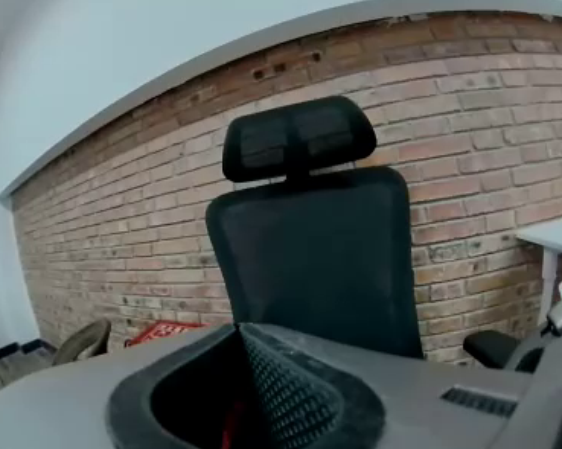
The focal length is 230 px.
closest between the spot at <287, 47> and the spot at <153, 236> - the spot at <287, 47>
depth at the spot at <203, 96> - 0.775 m
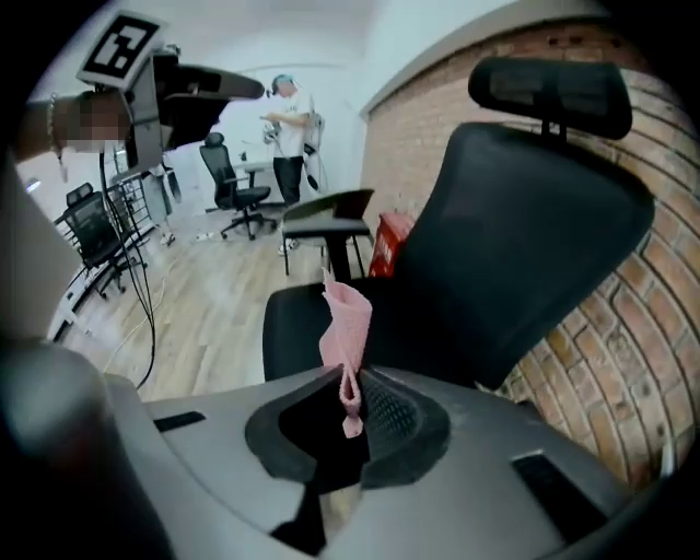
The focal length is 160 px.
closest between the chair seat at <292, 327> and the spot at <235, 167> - the chair seat at <292, 327>
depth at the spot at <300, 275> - 1.294 m
